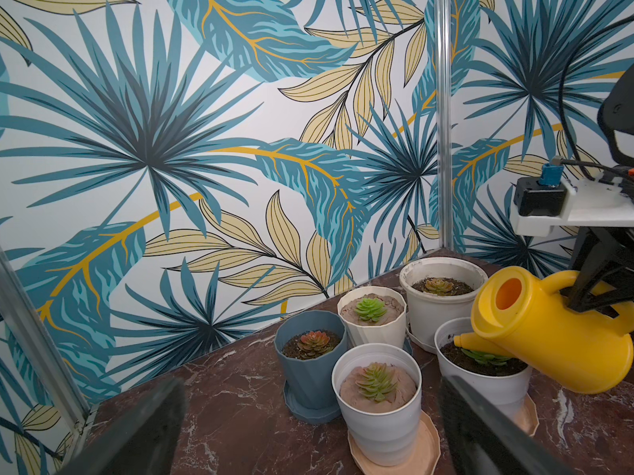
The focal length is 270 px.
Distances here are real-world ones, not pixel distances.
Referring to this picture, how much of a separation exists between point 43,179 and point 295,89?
57.4 centimetres

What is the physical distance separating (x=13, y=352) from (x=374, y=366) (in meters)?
0.67

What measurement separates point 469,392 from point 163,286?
699 millimetres

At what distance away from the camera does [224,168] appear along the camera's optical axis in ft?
2.15

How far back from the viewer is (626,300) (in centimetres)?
26.3

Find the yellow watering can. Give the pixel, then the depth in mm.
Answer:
(557, 337), 295 mm

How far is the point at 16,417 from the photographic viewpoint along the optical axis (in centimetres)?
45.8

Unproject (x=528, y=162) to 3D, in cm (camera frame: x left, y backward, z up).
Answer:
(-59.0, -75.8, 19.6)

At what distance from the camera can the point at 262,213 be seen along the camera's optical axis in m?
0.72

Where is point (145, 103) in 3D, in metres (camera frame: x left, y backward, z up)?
(0.366, -0.557, 0.268)

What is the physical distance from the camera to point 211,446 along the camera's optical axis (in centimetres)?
46.6

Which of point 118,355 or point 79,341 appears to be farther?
point 118,355

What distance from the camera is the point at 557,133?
26.97 inches

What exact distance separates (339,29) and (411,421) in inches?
33.27

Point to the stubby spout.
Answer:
[472,341]

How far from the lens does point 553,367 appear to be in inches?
12.09

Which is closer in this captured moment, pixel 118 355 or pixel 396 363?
pixel 396 363

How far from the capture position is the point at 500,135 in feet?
2.62

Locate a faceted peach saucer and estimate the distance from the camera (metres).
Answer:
(528, 417), 0.425 metres

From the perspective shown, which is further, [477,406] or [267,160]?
[267,160]
